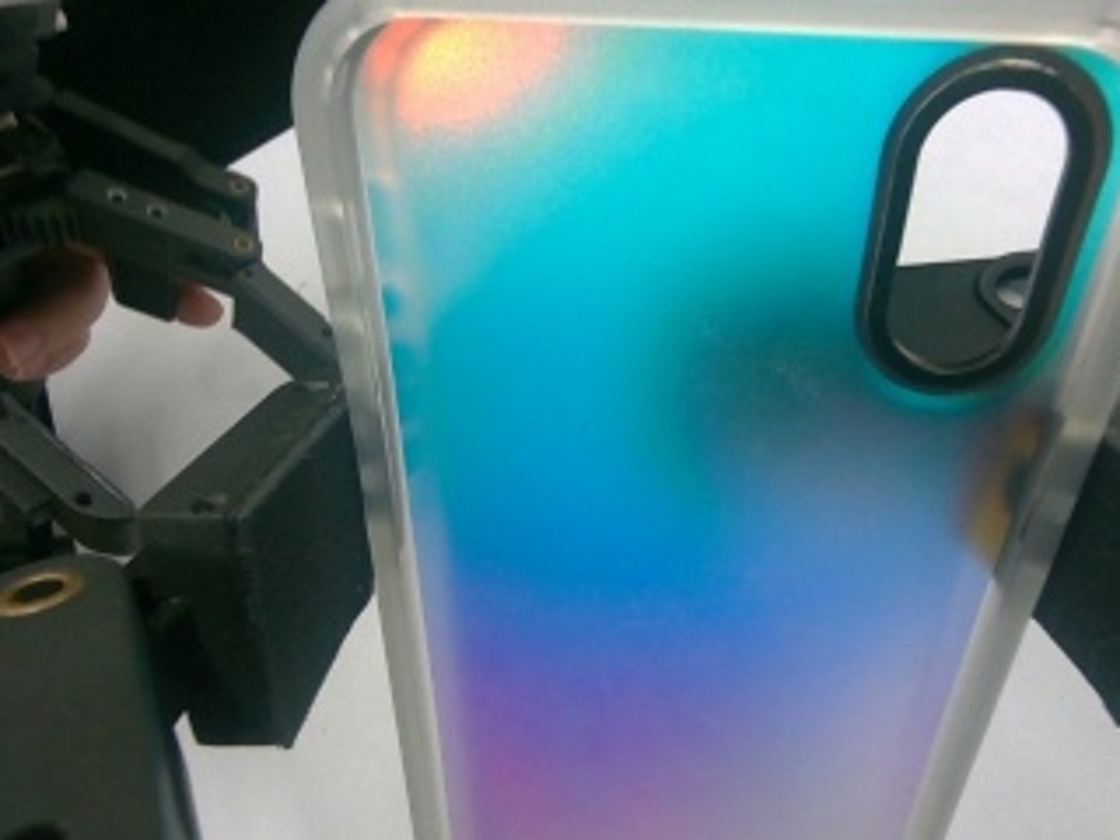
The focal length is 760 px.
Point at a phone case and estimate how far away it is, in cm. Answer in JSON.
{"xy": [719, 505], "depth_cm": 8.5}
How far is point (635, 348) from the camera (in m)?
0.08
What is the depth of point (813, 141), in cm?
6.7
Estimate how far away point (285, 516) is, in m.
0.07
